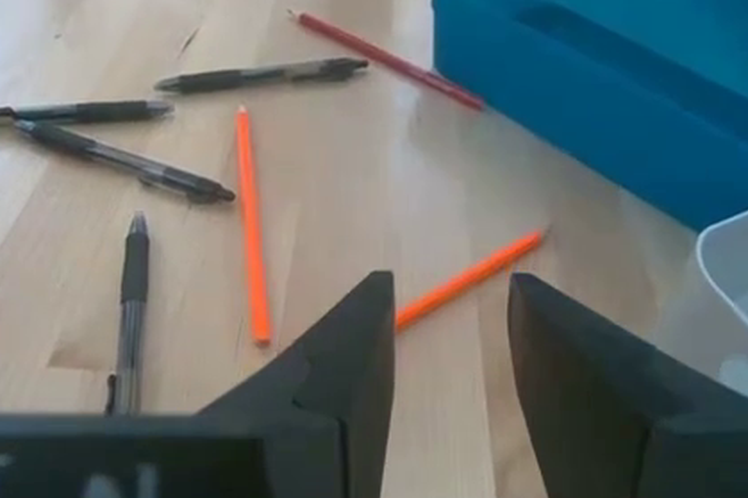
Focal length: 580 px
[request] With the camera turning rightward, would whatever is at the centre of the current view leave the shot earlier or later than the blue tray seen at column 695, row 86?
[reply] earlier
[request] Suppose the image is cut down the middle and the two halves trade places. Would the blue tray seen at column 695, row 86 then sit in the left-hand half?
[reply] yes
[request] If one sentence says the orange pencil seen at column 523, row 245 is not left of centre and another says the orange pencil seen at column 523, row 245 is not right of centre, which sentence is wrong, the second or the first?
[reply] the second
